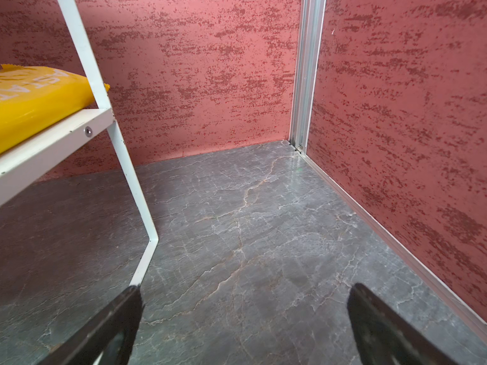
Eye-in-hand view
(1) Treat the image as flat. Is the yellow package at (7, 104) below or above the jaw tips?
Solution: Above.
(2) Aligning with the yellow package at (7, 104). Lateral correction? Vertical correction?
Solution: 14.7 centimetres to the left; 6.7 centimetres up.
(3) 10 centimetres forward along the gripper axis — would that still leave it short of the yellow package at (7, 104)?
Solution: No.
